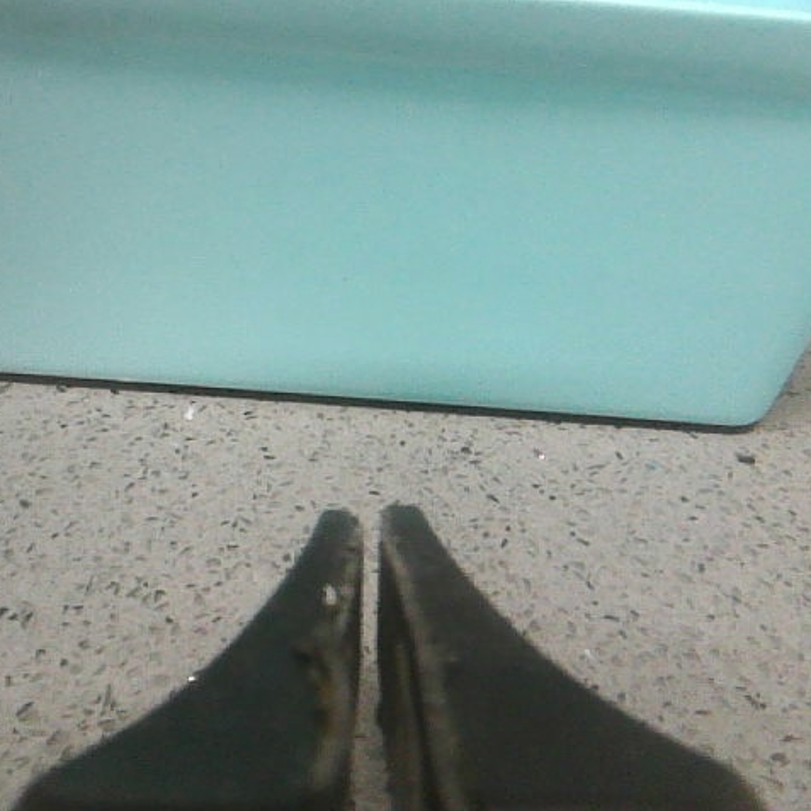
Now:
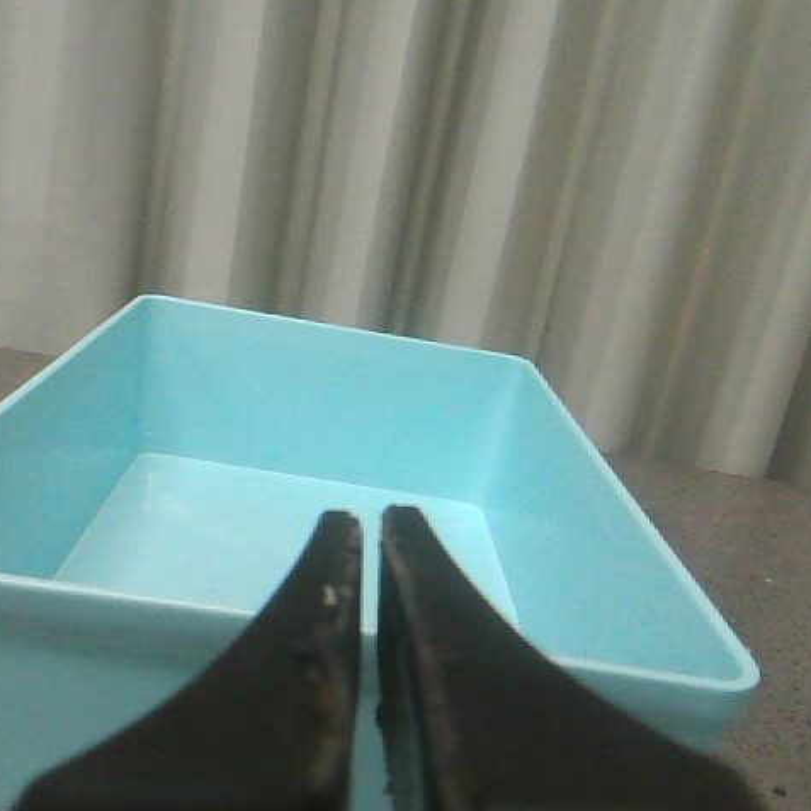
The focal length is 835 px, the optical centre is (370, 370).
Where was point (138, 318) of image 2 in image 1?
out of view
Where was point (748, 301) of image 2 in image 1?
out of view
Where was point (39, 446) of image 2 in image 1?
out of view
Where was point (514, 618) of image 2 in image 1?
[614, 162]
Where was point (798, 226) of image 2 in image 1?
out of view
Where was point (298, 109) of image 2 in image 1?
out of view
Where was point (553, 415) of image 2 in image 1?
out of view
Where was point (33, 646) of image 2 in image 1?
[14, 47]
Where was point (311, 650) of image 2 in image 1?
on the gripper
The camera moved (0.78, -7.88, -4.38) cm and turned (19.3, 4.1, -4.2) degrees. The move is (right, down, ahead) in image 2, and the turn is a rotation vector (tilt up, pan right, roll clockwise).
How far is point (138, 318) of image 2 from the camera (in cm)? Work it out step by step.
Match in image 1: out of view, so can't triangulate
Estimated depth ≈ 47.2 cm
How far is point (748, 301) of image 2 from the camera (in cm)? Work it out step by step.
Match in image 1: out of view, so can't triangulate
Estimated depth ≈ 68.6 cm
